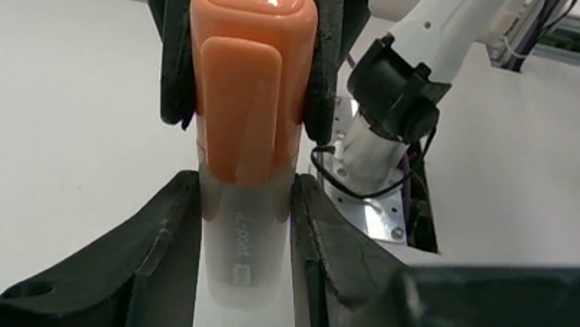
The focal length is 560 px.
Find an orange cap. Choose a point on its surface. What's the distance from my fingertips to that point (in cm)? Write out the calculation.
Where the fingertips would meet: pixel (244, 183), depth ≈ 14.9 cm
Orange cap: pixel (254, 25), depth ≈ 9.8 cm
Ahead = object depth − fingertip depth = 9.8 − 14.9 = -5.1 cm
Right of the fingertips ≈ 0.4 cm
Down from the fingertips ≈ -3.3 cm
Total distance = √(ahead² + right² + down²) = √((-5.1)² + 0.4² + (-3.3)²) = 6.1 cm
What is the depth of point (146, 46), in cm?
69.9
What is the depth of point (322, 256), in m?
0.09
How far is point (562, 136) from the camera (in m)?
0.77
